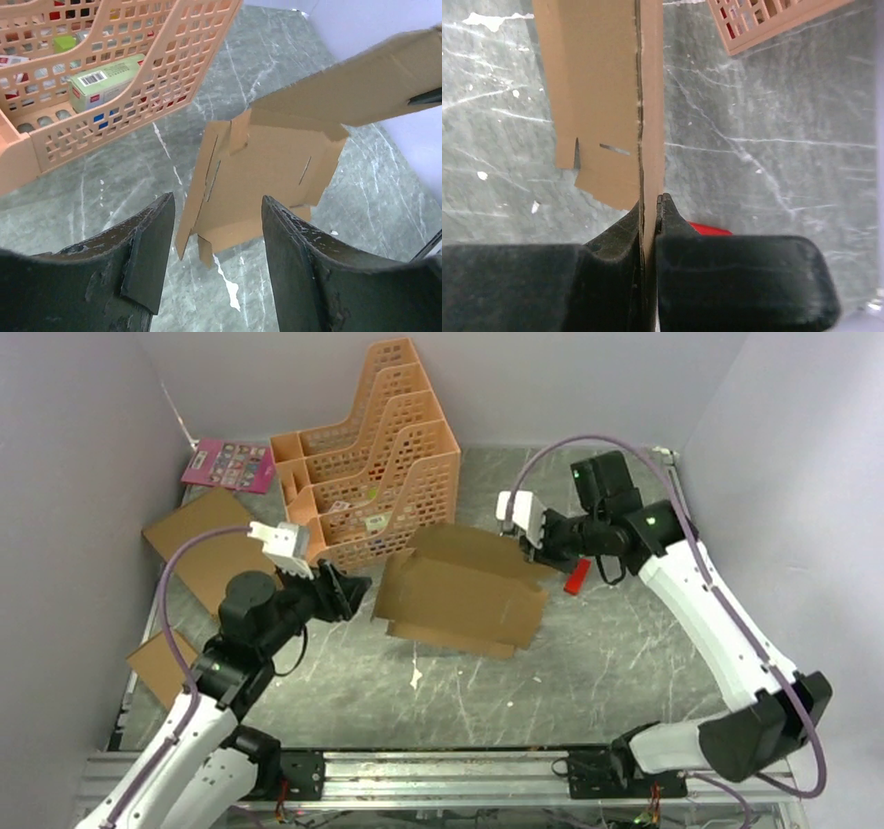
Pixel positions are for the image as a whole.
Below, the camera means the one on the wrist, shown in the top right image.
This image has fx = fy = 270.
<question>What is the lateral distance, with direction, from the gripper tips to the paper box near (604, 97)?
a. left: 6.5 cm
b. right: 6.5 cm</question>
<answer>a</answer>
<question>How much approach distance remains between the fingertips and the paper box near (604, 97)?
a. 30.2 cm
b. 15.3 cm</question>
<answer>b</answer>
